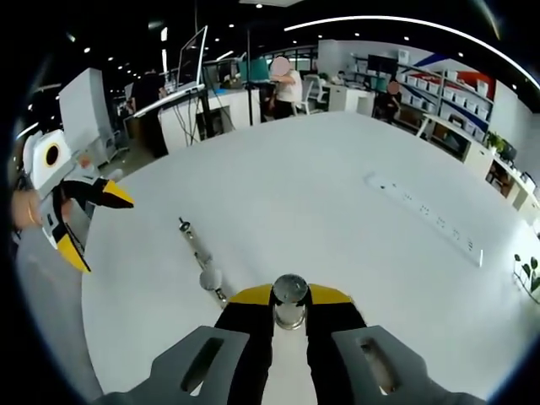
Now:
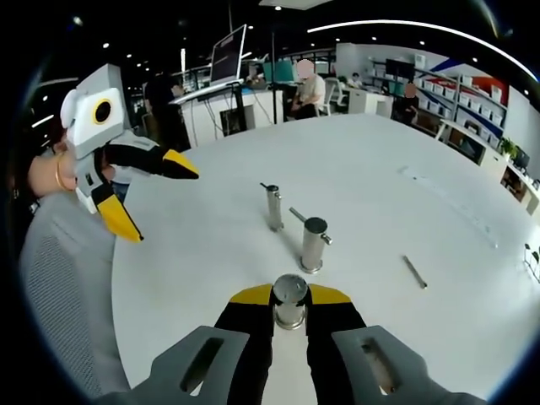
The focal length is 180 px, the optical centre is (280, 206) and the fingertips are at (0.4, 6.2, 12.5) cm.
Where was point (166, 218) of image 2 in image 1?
[132, 238]
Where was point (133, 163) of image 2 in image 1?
[83, 196]
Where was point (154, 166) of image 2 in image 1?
[99, 198]
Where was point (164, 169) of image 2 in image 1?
[106, 200]
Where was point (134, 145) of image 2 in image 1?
[82, 180]
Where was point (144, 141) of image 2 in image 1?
[89, 174]
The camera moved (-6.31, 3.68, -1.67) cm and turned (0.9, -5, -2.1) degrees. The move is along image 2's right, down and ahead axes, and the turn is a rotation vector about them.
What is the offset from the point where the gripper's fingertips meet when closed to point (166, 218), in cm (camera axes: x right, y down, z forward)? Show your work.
Match in image 1: (132, 238)
Lens distortion: too large to triangulate
Depth by eye ≈ 25.2 cm
Right of the camera ≈ -18.7 cm
Down from the camera ≈ 2.0 cm
From the fingertips = (right, down, depth) - fingertips = (-18.7, 2.0, 25.2) - (0.4, 6.2, 12.5) = (-19.1, -4.2, 12.7) cm
Between the fingers? no
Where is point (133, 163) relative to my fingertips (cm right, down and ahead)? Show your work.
Match in image 1: (83, 196)
Lens distortion: too large to triangulate
Depth by eye ≈ 15.1 cm
Right of the camera ≈ -17.0 cm
Down from the camera ≈ -5.0 cm
From the fingertips = (right, down, depth) - fingertips = (-17.0, -5.0, 15.1) - (0.4, 6.2, 12.5) = (-17.4, -11.2, 2.6) cm
Between the fingers? no
